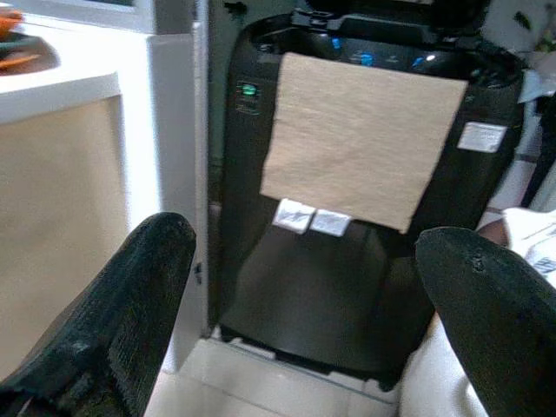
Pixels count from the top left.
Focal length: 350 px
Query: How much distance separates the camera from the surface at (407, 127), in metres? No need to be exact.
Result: 0.56 metres from the camera.
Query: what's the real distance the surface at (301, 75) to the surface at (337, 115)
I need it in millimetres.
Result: I get 91 millimetres.
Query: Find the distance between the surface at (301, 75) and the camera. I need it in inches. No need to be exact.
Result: 23 inches or so.
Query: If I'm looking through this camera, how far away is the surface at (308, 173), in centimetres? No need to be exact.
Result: Somewhere near 64 centimetres.
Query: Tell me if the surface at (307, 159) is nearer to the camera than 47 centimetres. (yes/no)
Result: no
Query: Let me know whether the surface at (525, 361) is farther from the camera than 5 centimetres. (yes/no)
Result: yes
